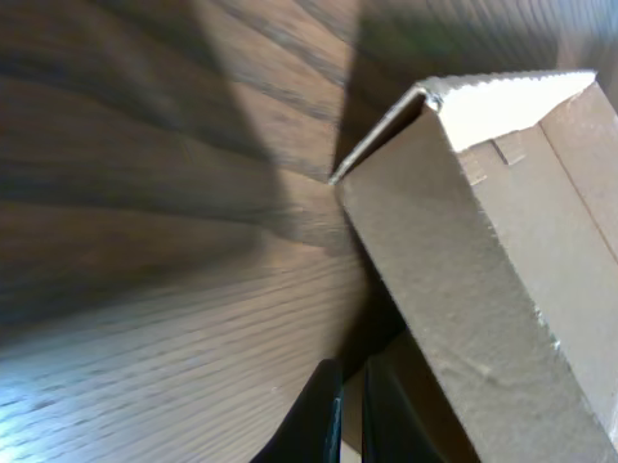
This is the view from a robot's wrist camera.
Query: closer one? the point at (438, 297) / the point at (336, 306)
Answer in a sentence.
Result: Of the point at (438, 297) and the point at (336, 306), the shallower in depth is the point at (438, 297).
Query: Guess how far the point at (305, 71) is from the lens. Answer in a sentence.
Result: The distance from the camera to the point at (305, 71) is 0.098 meters.
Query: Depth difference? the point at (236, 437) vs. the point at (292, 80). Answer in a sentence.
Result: The front-to-back separation from the point at (292, 80) back to the point at (236, 437) is 0.039 meters.
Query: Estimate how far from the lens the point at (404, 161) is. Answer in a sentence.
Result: The point at (404, 161) appears at a camera distance of 0.101 meters.
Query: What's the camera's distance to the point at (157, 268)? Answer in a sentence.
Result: The point at (157, 268) has a depth from the camera of 0.088 meters.
